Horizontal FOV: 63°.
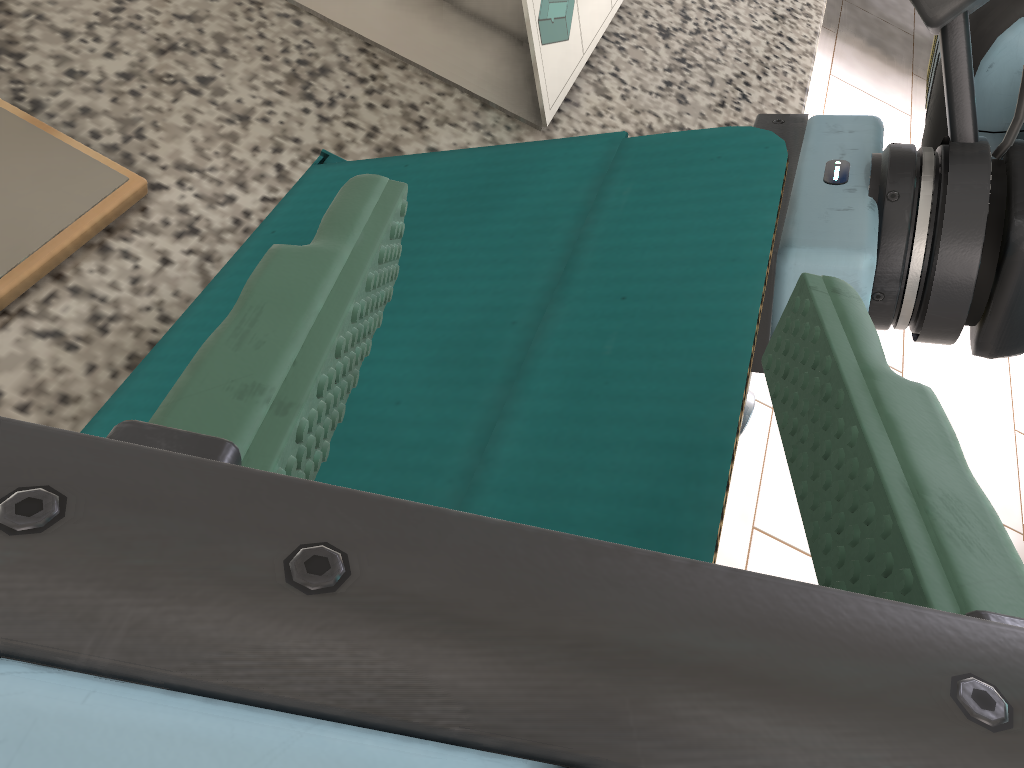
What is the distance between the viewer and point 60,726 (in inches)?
1.86

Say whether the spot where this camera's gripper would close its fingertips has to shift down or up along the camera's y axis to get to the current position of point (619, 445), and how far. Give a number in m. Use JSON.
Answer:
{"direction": "down", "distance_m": 0.034}

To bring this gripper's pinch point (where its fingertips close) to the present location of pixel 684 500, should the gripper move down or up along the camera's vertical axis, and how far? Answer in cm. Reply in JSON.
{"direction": "down", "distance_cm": 4.4}

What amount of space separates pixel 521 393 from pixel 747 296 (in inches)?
2.52

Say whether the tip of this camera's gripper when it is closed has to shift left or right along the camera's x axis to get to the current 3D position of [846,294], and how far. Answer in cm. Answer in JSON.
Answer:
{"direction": "right", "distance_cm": 4.2}

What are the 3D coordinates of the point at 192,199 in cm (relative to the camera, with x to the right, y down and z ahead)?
(-15.9, -9.2, 41.6)

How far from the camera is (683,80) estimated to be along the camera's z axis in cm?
63.5

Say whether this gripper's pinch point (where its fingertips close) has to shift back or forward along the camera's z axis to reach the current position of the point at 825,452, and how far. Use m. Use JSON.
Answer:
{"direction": "back", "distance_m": 0.031}

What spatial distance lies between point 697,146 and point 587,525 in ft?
0.511

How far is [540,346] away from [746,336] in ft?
0.178

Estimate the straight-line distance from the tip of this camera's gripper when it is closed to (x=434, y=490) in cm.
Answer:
7.3

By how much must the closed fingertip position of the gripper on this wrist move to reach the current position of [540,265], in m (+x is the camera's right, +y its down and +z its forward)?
(-0.006, -0.016, 0.103)

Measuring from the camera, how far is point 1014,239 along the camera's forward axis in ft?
0.809

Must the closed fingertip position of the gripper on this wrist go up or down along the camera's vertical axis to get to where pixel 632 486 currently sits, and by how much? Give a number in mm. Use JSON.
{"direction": "down", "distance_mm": 42}

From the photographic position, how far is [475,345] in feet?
0.769

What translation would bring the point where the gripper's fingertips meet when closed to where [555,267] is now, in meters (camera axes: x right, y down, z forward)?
(-0.002, -0.015, 0.101)

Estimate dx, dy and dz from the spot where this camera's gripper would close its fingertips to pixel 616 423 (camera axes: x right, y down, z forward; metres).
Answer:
(0.010, 0.029, 0.046)

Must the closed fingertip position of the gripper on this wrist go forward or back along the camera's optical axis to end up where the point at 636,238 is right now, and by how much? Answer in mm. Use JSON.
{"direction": "forward", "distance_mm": 99}

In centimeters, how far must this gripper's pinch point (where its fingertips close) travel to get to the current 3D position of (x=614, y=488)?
5.4

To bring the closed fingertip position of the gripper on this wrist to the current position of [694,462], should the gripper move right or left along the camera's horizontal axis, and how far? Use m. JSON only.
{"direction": "right", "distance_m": 0.025}
